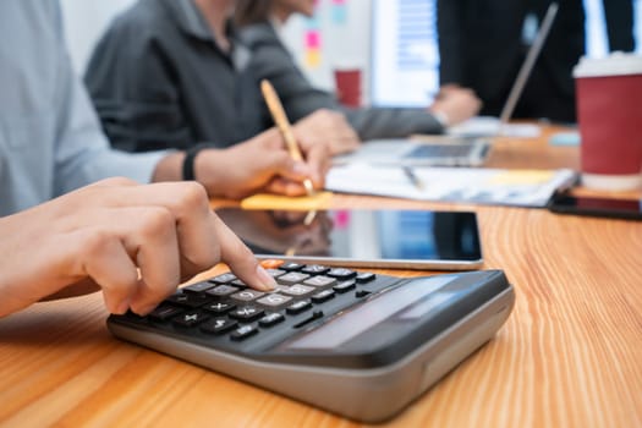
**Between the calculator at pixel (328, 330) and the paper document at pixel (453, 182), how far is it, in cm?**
39.1 centimetres

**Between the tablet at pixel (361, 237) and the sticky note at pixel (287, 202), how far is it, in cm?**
15.6 centimetres

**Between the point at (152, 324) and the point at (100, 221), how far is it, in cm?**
6.5 centimetres

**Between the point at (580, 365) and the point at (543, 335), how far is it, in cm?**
3.2 centimetres

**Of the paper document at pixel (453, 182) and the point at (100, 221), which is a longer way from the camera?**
the paper document at pixel (453, 182)

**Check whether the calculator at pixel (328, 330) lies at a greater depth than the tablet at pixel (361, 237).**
no

